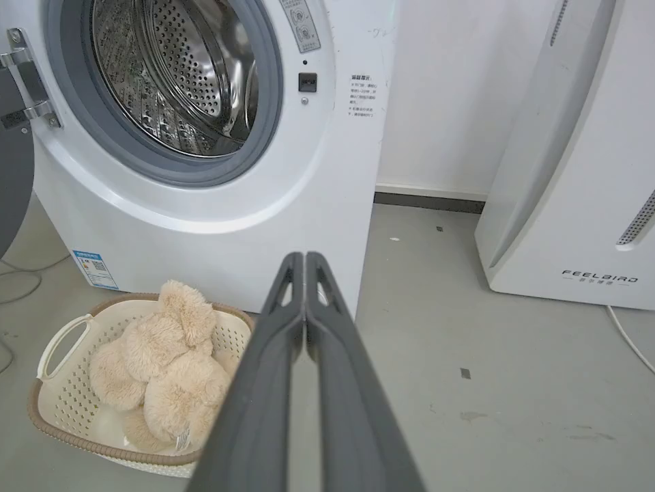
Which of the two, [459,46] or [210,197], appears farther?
[459,46]

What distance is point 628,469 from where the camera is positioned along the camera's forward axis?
20.93 inches

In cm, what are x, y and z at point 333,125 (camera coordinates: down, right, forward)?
(-15.0, 0.8, 41.5)

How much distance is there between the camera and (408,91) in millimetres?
850

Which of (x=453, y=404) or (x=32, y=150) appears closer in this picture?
(x=32, y=150)

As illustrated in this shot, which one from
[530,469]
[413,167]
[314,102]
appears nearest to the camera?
[314,102]

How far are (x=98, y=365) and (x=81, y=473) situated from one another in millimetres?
164

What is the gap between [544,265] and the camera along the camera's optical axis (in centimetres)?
71.5

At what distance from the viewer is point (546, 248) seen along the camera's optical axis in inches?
26.95

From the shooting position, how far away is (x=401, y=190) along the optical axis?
40.54 inches

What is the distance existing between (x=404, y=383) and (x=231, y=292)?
0.369 metres

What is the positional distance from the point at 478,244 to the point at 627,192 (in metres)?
0.342

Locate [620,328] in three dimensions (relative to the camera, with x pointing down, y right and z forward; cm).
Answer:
(17.2, 61.2, 73.3)

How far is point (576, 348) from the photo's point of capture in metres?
0.697

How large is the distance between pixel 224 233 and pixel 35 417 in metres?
0.358

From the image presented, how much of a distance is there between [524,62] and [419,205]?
1.415 feet

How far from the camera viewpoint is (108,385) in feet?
1.597

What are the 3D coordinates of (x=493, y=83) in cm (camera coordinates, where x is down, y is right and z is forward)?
(-38.4, 39.1, 81.2)

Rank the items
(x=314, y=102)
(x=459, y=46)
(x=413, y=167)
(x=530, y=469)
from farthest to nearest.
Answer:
(x=413, y=167)
(x=459, y=46)
(x=530, y=469)
(x=314, y=102)

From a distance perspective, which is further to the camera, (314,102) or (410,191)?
(410,191)

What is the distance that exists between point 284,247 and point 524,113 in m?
0.543

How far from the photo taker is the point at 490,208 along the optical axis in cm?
83.0

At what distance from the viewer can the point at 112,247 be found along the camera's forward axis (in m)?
0.626
